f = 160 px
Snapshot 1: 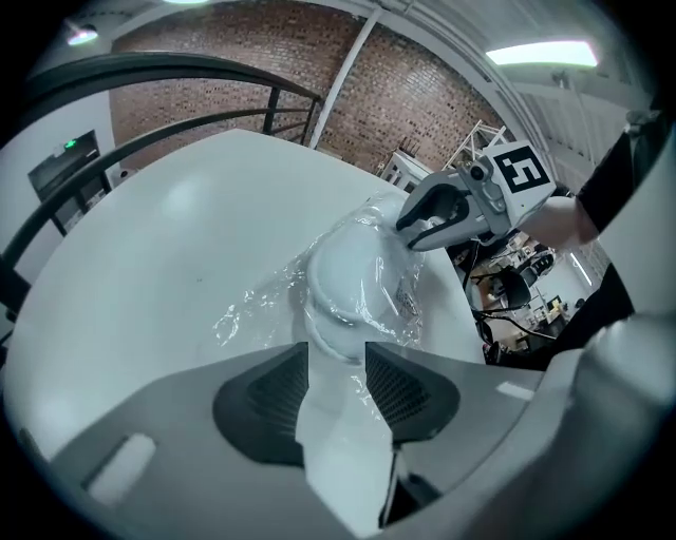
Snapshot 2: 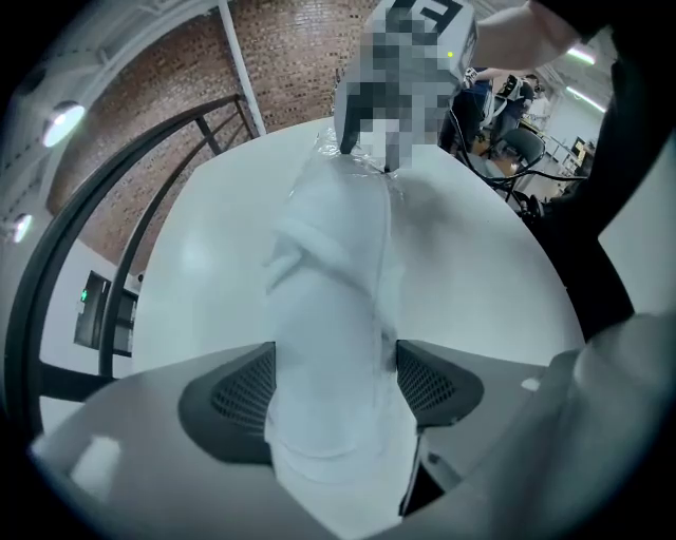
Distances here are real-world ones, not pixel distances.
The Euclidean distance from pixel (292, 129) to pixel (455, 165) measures forty-two centimetres.
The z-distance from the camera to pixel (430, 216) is seventeen centimetres.
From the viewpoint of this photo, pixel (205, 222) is twenty centimetres away.
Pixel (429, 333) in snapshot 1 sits nineteen centimetres from the camera.
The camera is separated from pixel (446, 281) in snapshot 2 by thirteen centimetres.
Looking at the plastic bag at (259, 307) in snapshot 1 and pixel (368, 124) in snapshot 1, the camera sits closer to the plastic bag at (259, 307) in snapshot 1.
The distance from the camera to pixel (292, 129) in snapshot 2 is thirty-six centimetres.
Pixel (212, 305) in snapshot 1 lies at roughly eleven centimetres from the camera.
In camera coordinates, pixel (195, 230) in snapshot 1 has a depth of fourteen centimetres.
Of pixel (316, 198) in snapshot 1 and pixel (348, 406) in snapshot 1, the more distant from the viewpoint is pixel (316, 198) in snapshot 1.
